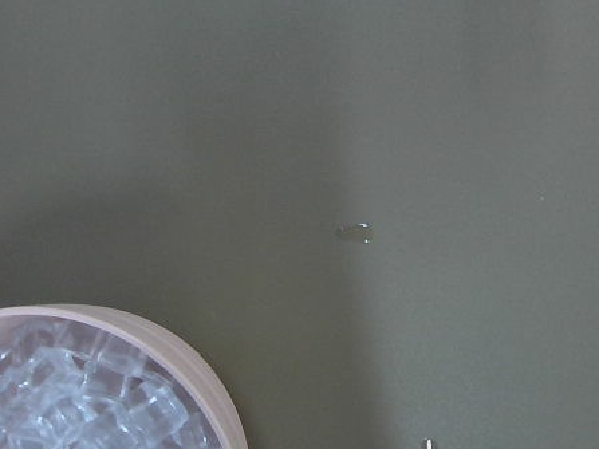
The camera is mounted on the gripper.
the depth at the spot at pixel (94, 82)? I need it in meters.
0.386
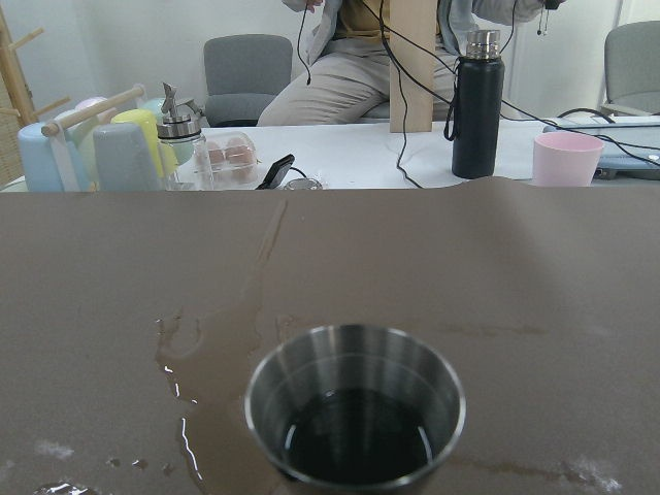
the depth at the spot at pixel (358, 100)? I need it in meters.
1.361
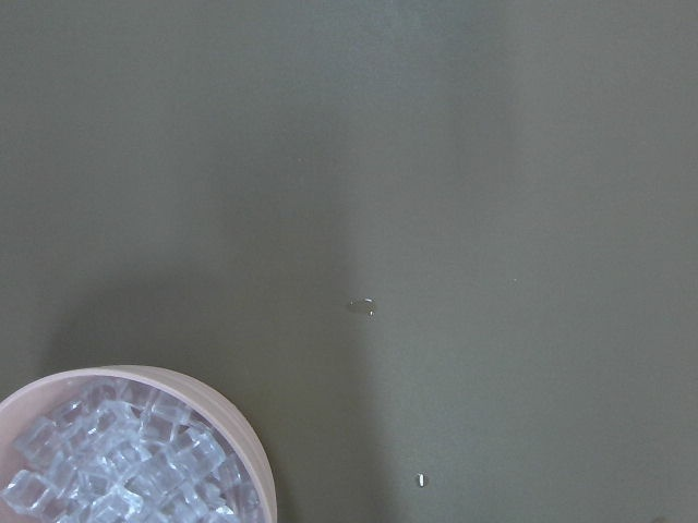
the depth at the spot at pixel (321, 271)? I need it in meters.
0.370
